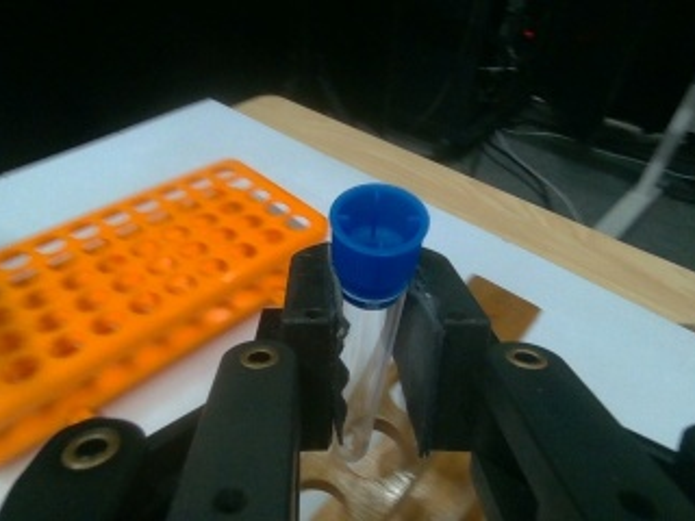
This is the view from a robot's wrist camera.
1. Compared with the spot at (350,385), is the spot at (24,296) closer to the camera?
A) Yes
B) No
B
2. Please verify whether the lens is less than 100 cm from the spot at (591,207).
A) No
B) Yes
A
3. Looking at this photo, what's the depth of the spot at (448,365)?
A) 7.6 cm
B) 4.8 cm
A
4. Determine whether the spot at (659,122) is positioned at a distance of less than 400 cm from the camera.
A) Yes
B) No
A
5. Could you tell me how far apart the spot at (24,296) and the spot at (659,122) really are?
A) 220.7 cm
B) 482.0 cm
A
